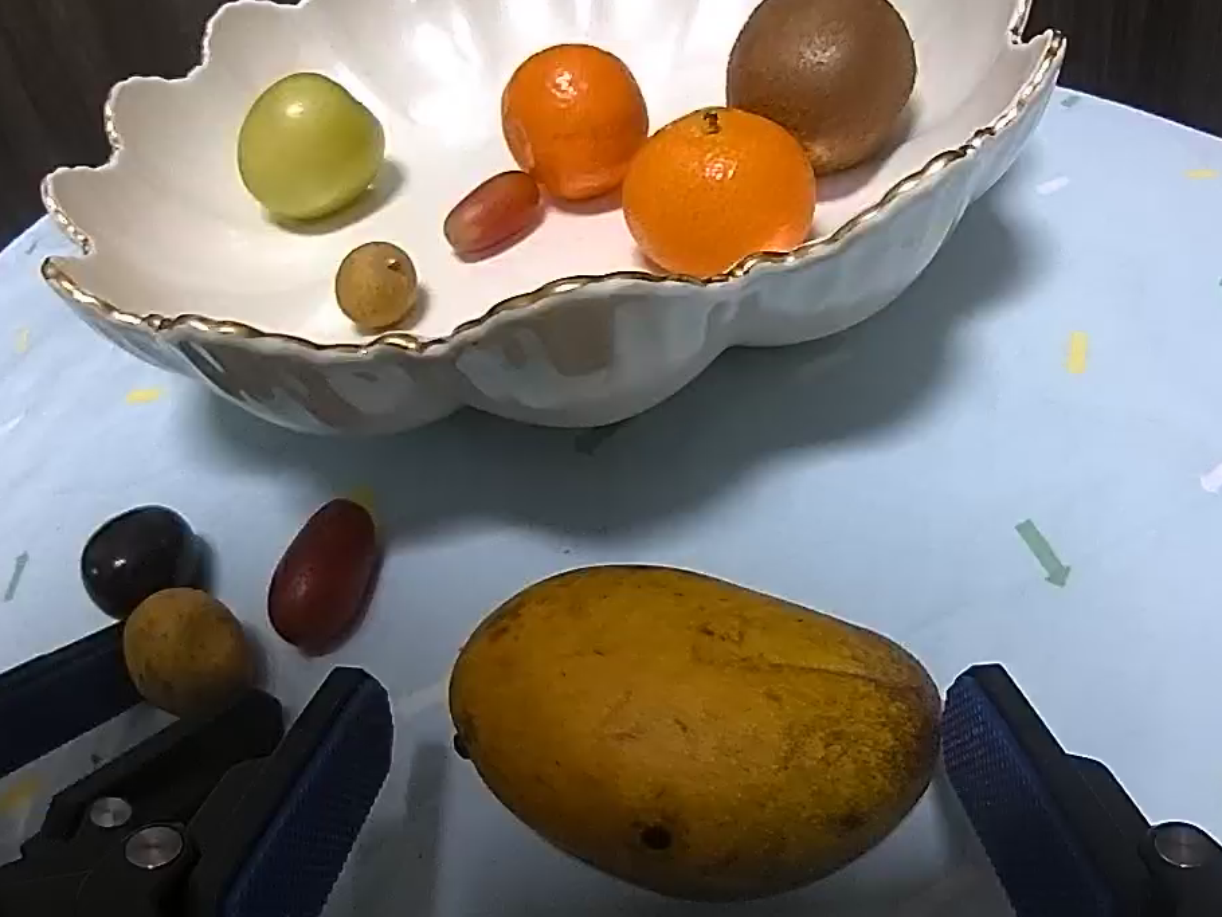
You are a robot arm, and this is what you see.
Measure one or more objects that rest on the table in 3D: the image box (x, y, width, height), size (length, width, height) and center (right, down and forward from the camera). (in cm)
- yellow mango: [450, 565, 489, 335], [6.8, 4.4, 3.3], [1.2, 4.4, 11.8] cm

